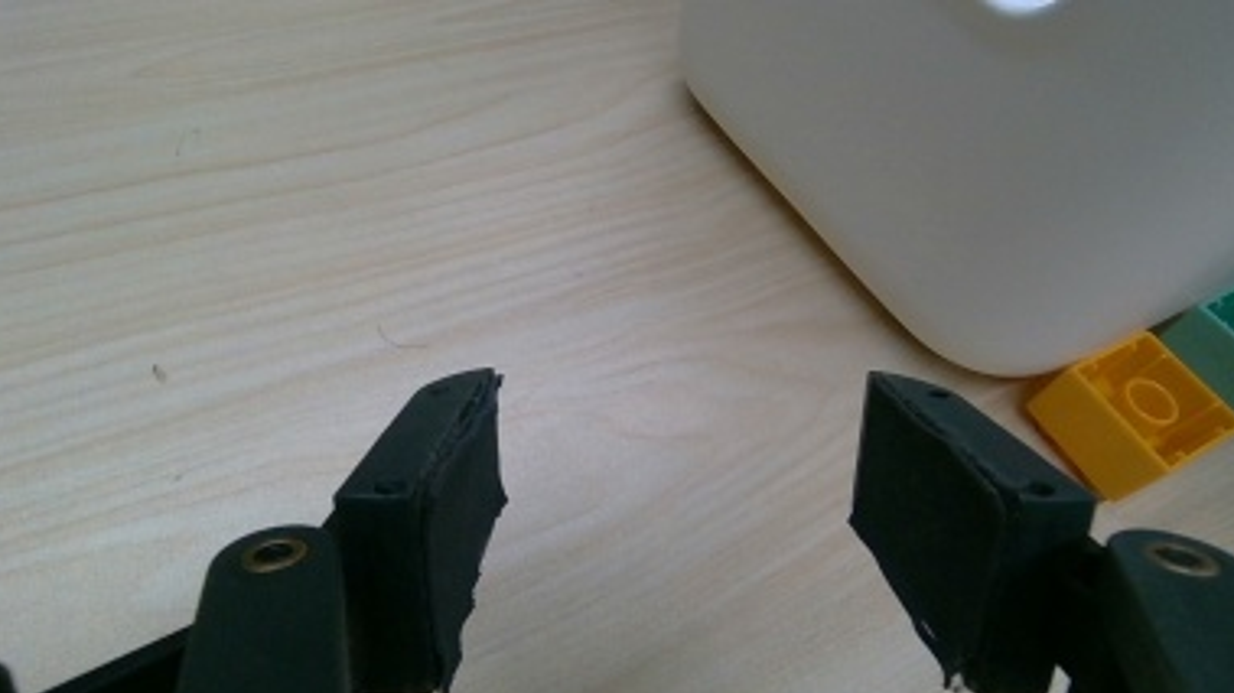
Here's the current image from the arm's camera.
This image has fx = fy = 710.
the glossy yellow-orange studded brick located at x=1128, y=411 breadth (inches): 1.5
